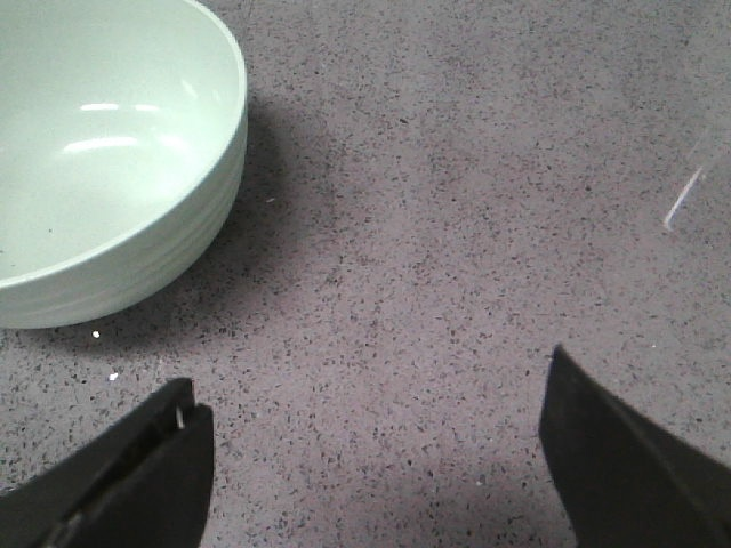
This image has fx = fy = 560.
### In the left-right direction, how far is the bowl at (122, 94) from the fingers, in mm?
148 to the left

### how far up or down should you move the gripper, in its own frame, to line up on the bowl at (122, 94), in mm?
45 up

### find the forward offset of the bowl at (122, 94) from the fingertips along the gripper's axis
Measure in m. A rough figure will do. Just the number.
0.25

